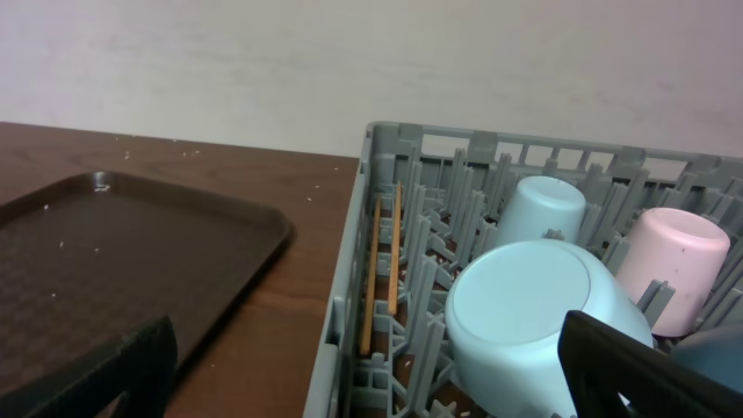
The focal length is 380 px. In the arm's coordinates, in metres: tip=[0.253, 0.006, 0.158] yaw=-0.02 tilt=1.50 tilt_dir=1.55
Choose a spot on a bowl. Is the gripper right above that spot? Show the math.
Bowl: at (534, 319)
Spot straight below the gripper: below the image
Offset right in the image ≈ 0.094 m
Offset up in the image ≈ 0.085 m
Image right, in the arm's axes = (cos(yaw), sin(yaw)) = (cos(-0.02), sin(-0.02)) = (1.000, -0.020)
Image up, in the arm's axes = (-sin(yaw), cos(yaw)) = (0.020, 1.000)
Move = offset right · image right + offset up · image up = 0.094 · (1.000, -0.020) + 0.085 · (0.020, 1.000) = (0.096, 0.083) m
New position = tip + move = (0.253, 0.006) + (0.096, 0.083) = (0.349, 0.089) m
Distance to move = √(0.096² + 0.083²) = 0.127 m
Lined up (within 0.02 m)? 0.127 ≥ 0.02, so no
